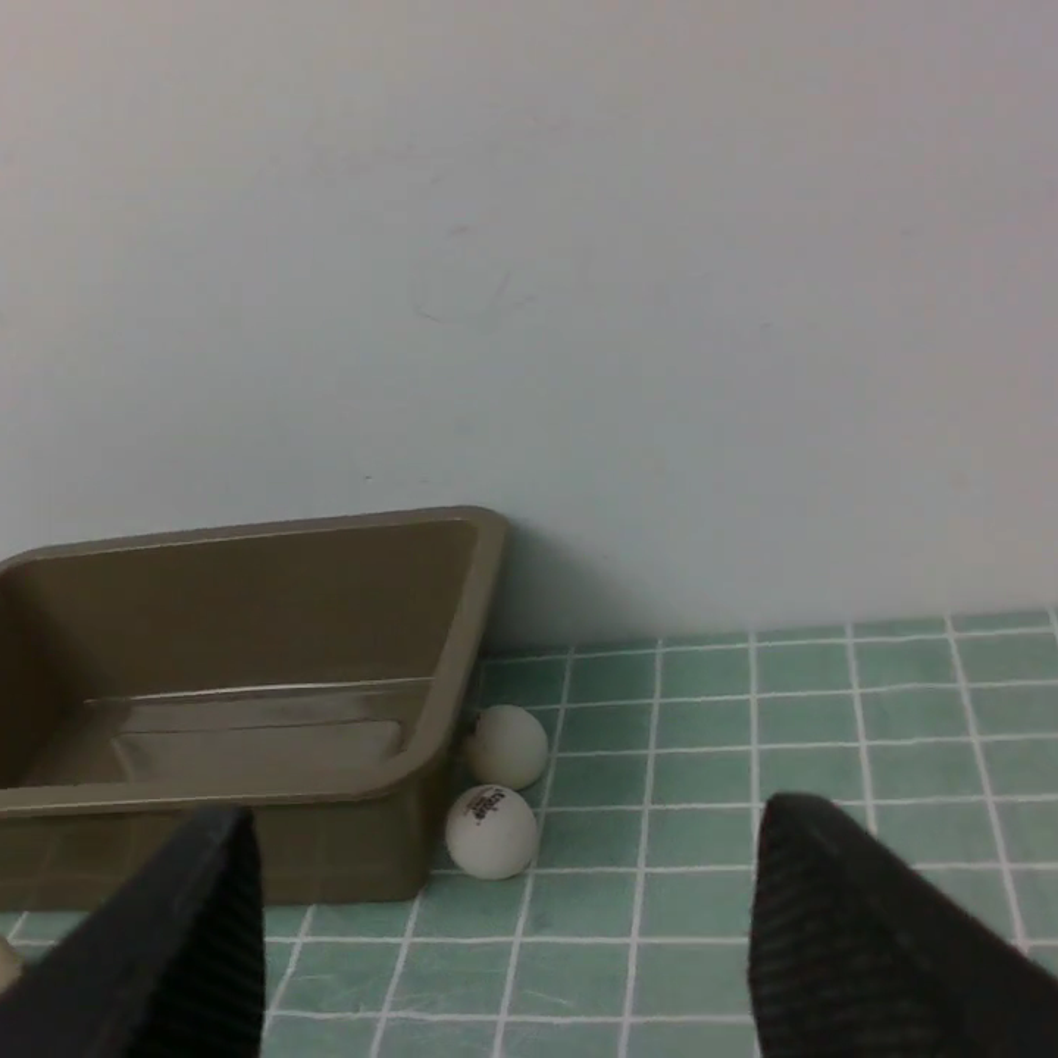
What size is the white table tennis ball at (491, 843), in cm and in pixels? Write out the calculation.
Physical span ≈ 3.9 cm
Opposite edges: (491, 785), (491, 879)
Span in the image = 879 − 785 = 94 px
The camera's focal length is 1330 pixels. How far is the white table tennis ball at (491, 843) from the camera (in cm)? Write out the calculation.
Distance = focal length × physical span / span in the image = 1330 × 3.9 / 94 = 55.2 cm
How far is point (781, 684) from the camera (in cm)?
66.0
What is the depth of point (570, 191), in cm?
60.3
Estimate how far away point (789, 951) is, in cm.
10.7
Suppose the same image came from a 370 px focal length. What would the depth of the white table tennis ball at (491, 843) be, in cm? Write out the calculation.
Distance = focal length × physical span / span in the image = 370 × 3.9 / 94 = 15.4 cm
